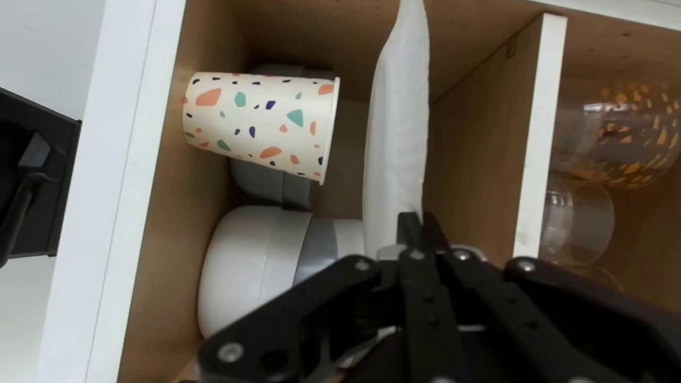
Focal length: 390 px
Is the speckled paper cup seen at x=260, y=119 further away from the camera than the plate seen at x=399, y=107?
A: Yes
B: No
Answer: A: Yes
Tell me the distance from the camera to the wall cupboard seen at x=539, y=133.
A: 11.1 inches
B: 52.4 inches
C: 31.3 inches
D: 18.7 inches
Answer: A: 11.1 inches
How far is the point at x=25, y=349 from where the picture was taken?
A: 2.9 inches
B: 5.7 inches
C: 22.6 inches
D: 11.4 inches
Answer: C: 22.6 inches
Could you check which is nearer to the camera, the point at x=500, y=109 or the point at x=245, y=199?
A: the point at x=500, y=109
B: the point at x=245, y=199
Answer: A: the point at x=500, y=109
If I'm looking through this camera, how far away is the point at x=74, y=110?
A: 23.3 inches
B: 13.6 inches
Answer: A: 23.3 inches
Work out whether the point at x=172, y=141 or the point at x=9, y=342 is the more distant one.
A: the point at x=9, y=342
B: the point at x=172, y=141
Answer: A: the point at x=9, y=342
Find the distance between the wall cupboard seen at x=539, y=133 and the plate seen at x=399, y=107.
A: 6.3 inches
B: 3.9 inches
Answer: A: 6.3 inches
